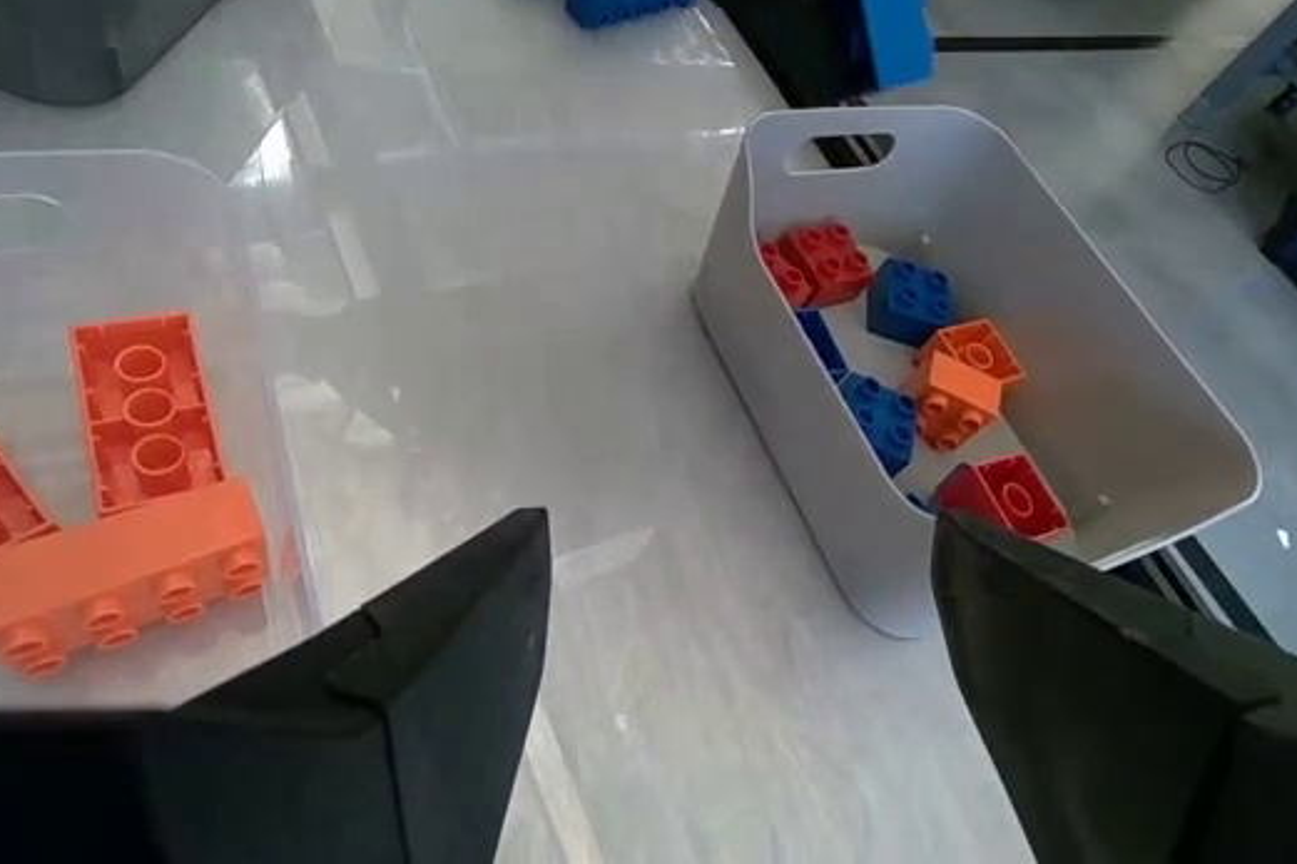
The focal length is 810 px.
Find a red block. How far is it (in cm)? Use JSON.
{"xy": [994, 489], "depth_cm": 28.8}
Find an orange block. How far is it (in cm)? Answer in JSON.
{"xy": [58, 593], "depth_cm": 18.5}
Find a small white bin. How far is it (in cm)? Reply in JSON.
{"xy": [1138, 444], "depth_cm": 31.8}
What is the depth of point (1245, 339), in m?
2.01
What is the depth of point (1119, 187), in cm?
221.0
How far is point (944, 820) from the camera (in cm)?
26.5
